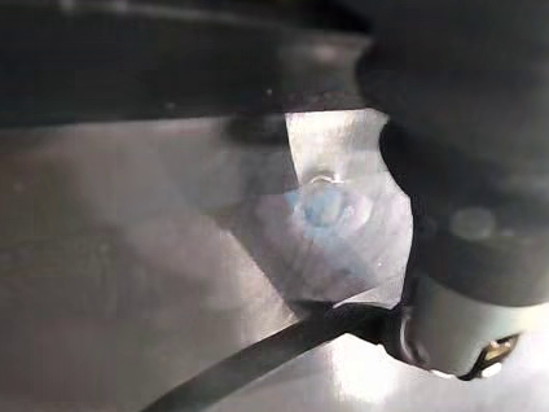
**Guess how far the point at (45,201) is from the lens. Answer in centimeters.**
11.0 centimeters

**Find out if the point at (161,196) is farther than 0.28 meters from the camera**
no

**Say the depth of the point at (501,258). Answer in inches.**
2.6 inches

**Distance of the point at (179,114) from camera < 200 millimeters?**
yes

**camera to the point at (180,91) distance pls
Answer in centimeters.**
9.3 centimeters

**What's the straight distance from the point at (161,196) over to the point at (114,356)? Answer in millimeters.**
51 millimeters

